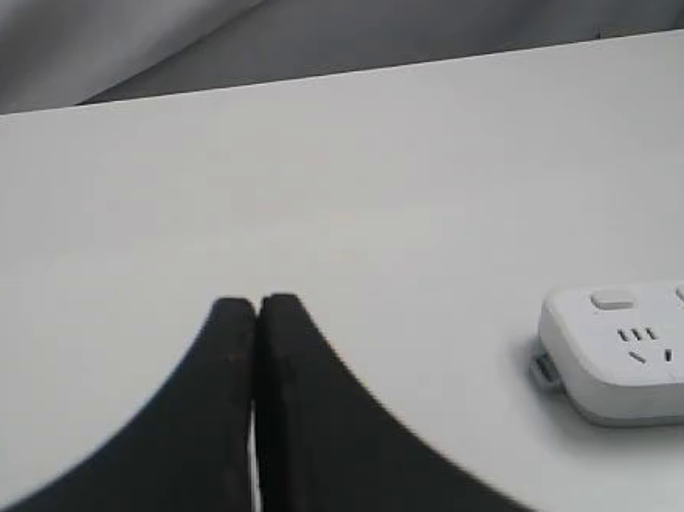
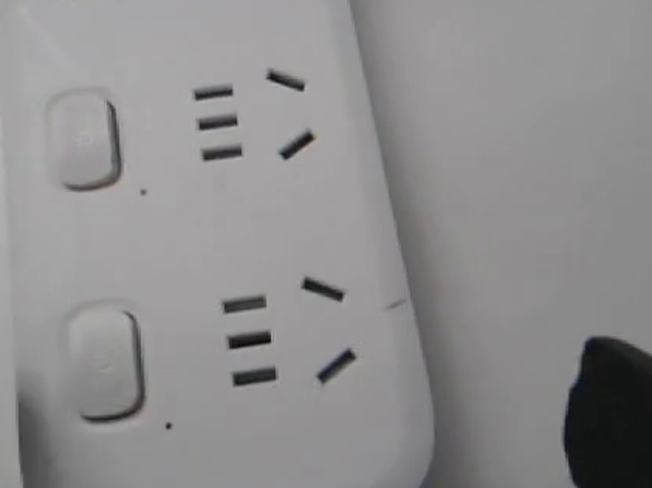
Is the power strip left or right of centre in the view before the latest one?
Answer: right
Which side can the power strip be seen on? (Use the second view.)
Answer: left
